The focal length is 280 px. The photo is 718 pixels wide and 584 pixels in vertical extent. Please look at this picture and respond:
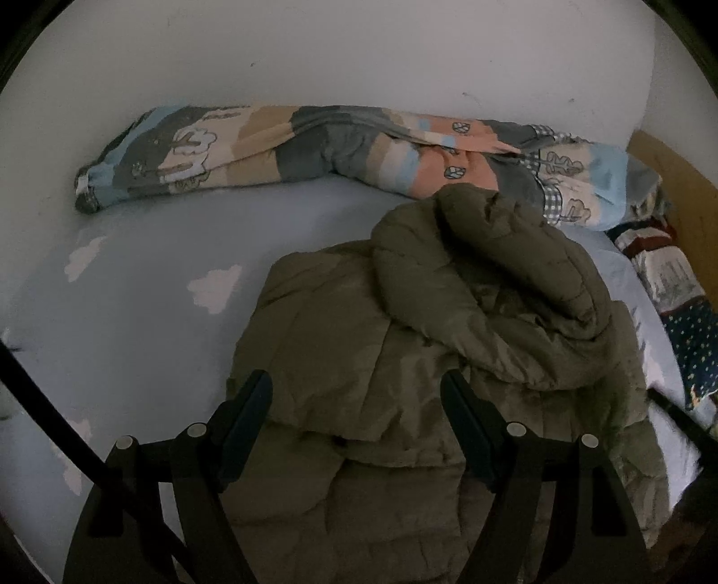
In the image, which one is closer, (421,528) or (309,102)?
(421,528)

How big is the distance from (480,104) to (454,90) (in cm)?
10.5

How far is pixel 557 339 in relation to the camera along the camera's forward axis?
18.2cm

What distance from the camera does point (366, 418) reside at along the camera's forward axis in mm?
167

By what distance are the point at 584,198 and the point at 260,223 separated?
0.686 metres

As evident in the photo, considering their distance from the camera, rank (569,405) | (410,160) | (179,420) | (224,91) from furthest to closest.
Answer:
(224,91) → (410,160) → (179,420) → (569,405)

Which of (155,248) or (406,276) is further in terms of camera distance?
(155,248)

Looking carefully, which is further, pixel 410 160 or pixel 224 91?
pixel 224 91

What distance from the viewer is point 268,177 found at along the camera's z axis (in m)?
0.487

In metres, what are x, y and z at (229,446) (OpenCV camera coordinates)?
(-0.039, 0.045, 0.070)

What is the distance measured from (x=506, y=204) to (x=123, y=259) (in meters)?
0.564

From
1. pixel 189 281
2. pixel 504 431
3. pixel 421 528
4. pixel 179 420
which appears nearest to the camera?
pixel 504 431

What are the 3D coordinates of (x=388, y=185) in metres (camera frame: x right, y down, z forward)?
(0.059, -0.216, 0.491)

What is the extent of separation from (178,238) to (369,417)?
1.377 feet

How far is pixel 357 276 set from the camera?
0.247 m

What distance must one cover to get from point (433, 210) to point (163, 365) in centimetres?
33.4

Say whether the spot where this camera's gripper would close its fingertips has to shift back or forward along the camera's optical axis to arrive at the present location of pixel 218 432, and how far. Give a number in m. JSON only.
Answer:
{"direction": "back", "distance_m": 0.059}

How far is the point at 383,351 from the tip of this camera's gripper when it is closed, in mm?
65

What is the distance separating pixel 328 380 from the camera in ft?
0.589

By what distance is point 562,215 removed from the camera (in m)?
0.464

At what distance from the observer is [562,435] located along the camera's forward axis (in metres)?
0.157

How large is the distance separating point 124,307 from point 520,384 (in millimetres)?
467

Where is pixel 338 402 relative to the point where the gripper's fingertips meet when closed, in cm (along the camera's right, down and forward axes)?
(-1.2, 3.2, 4.2)

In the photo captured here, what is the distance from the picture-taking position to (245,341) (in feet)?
0.663

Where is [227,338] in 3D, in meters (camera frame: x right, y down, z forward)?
(-0.140, 0.041, 0.274)

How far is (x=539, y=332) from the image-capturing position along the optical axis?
18.6 cm

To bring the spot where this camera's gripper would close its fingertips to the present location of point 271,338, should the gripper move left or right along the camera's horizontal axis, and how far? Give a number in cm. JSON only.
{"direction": "left", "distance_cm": 6.5}
